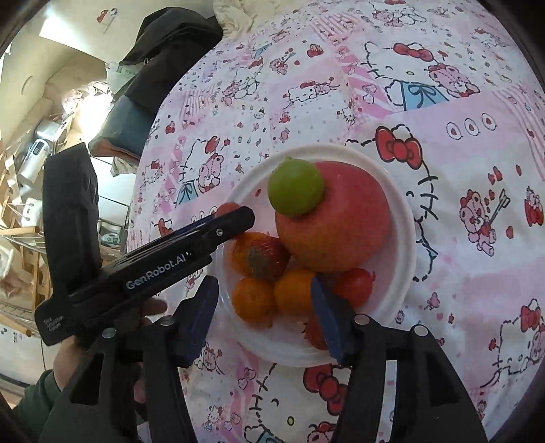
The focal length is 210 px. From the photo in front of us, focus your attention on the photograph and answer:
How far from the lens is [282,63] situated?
0.27 meters

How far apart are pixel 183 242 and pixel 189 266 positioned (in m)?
0.01

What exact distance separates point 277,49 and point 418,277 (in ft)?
1.39

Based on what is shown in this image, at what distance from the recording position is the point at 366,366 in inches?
2.02

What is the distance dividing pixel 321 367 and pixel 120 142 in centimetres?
57.6

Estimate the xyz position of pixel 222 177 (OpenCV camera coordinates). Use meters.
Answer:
(-0.053, -0.063, 0.259)

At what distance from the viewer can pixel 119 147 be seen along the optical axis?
0.40 metres

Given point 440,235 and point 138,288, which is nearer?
point 138,288

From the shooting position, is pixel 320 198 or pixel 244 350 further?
pixel 244 350

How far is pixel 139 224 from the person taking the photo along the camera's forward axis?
36.3 centimetres

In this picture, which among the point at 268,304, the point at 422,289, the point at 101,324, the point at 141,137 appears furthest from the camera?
the point at 141,137

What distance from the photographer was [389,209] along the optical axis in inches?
5.29

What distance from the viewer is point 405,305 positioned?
118mm

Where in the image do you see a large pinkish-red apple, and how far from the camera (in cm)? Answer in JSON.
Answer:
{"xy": [341, 220], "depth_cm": 11.0}

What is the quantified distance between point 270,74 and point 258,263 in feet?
1.00

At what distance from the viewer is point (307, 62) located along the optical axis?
0.24 metres

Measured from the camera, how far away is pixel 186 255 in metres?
0.10

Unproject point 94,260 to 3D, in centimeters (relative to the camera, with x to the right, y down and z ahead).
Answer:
(-9.3, 1.8, 8.7)

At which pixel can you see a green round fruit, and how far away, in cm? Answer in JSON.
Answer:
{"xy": [295, 187], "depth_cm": 10.7}
